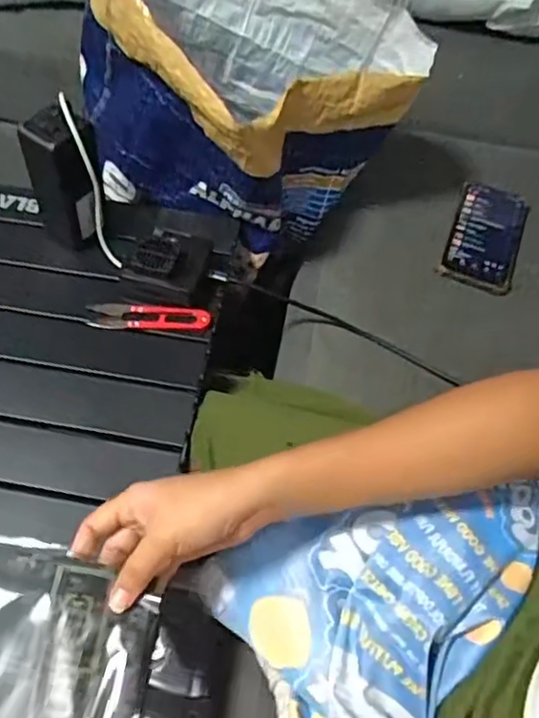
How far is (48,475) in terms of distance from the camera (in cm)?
50.8

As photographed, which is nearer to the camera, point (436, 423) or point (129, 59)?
point (436, 423)

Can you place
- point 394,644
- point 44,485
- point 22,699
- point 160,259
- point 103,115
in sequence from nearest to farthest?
point 22,699
point 394,644
point 44,485
point 160,259
point 103,115

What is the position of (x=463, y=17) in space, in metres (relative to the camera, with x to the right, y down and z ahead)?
(0.288, -0.516, 1.006)

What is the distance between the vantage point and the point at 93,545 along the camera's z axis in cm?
41.7

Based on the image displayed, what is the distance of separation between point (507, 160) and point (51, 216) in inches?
25.41

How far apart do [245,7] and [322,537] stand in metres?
0.57

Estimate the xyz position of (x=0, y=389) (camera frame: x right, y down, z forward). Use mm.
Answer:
(-244, 28, 545)

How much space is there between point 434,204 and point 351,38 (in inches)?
8.41

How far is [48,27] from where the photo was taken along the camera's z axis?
940 mm

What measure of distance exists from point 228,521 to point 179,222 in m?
0.41

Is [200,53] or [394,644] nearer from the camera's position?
[394,644]

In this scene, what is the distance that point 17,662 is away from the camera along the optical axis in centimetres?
37.8

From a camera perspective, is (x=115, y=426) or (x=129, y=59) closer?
(x=115, y=426)

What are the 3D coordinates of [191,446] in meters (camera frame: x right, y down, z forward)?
(-0.069, 0.077, 0.534)

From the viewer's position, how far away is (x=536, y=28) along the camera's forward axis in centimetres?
99.5

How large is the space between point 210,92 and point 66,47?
53.2cm

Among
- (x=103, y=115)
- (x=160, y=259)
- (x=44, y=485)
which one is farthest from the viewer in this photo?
(x=103, y=115)

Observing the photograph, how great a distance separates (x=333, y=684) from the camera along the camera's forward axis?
42.0 centimetres

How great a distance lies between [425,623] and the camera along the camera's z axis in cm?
41.2

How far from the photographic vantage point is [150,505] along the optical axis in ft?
1.32

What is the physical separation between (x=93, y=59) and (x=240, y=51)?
18.3 centimetres

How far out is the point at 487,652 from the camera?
16.47 inches
